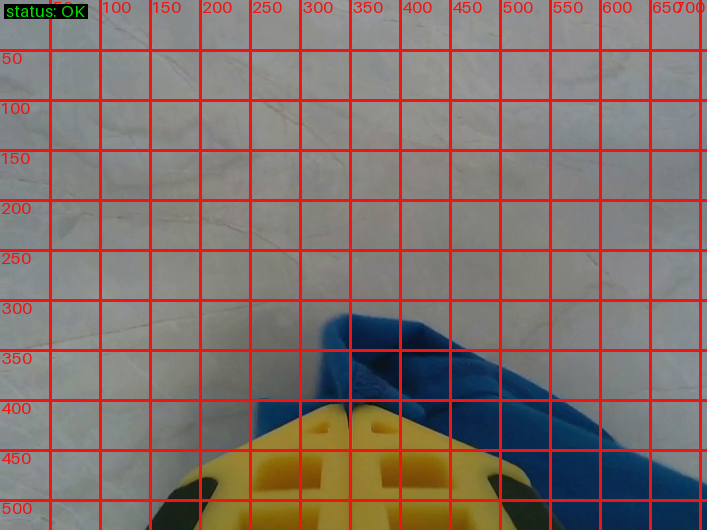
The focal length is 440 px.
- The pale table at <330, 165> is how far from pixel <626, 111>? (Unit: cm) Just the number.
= 18.8
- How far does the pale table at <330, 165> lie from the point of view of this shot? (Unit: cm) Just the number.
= 21.0
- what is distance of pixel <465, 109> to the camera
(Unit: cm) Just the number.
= 23.3
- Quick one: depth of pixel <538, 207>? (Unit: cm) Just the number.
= 23.4
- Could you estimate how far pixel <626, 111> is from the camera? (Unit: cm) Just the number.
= 25.9
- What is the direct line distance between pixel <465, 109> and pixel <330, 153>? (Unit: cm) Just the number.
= 8.1
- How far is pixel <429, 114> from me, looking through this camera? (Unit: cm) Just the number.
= 22.7
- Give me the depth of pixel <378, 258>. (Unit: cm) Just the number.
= 20.8
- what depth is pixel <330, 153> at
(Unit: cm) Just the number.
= 21.1
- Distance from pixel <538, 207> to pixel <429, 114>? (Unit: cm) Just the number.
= 7.8
